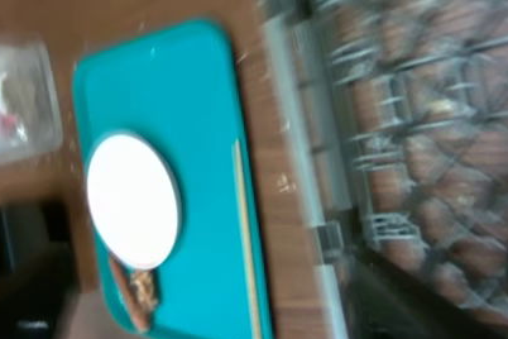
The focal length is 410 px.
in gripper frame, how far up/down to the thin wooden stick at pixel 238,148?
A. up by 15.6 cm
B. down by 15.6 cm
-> B
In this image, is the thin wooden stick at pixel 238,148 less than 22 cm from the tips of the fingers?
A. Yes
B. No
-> B
